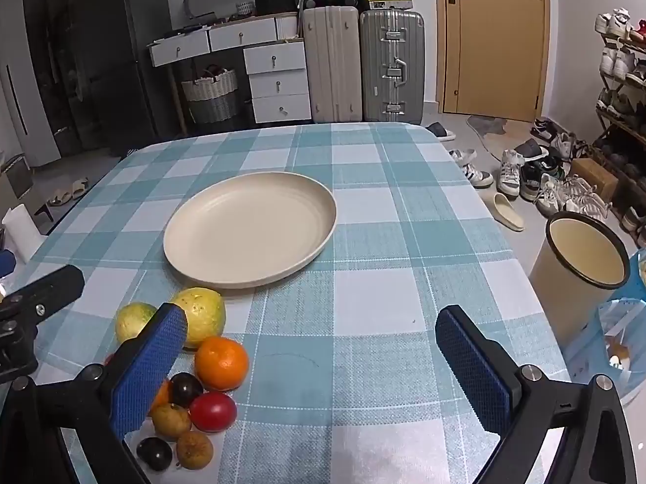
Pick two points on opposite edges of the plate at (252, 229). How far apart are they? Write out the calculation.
Real size ≈ 21.0 cm
Edge pixels: (164, 248), (336, 212)
Apparent size = √((336 - 164)² + (248 - 212)²) = 176 px
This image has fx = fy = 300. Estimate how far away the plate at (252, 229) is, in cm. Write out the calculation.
Depth = focal length × real size / apparent size = 300 × 21.0 / 176 = 35.8 cm
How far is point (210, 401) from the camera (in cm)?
18.4
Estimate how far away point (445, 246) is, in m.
0.330
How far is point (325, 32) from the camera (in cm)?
150.2
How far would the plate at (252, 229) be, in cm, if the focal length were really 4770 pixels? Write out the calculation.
Depth = focal length × real size / apparent size = 4770 × 21.0 / 176 = 569.1 cm
